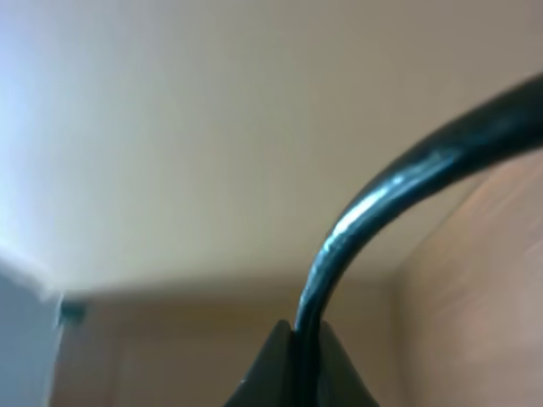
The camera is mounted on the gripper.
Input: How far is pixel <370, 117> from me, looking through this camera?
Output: 0.358 m.
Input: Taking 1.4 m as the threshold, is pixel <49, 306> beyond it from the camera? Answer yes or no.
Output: No.
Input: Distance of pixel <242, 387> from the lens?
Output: 0.062 m.
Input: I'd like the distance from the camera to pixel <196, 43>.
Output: 0.286 m.
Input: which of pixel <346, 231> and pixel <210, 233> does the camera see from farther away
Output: Pixel <210, 233>.
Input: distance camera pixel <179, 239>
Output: 0.653 m.
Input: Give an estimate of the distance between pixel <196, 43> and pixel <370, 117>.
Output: 0.176 m.
